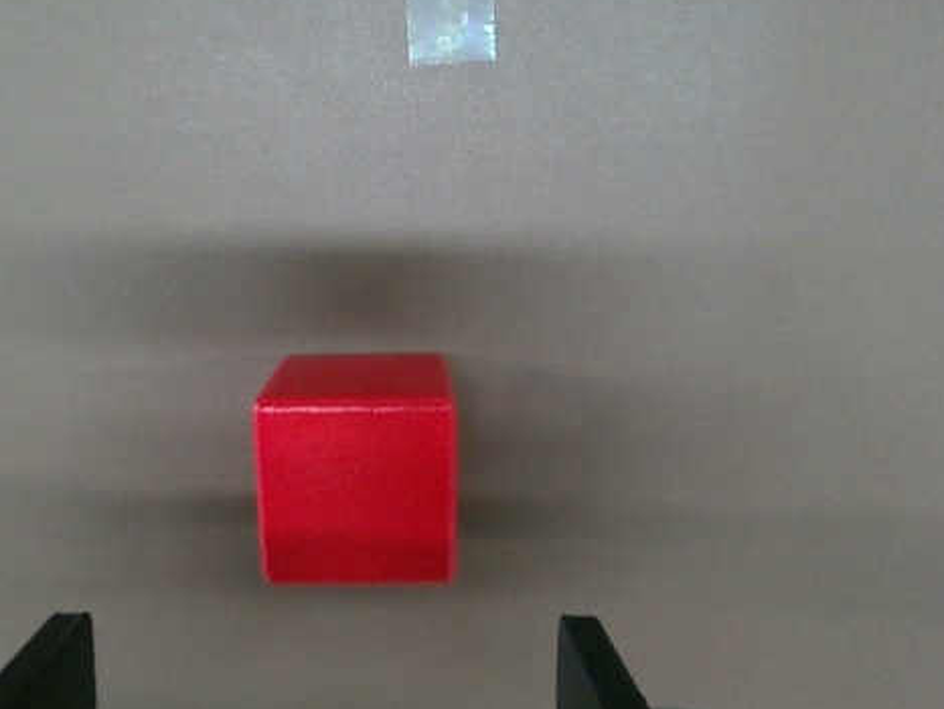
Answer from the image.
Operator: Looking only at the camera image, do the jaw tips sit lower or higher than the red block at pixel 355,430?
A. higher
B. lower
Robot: B
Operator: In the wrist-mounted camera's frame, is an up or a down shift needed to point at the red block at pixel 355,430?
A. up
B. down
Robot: A
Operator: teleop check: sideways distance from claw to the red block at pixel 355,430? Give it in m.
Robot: 0.005 metres right
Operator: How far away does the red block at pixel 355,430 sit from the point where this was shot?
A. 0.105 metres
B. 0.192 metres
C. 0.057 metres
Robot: B
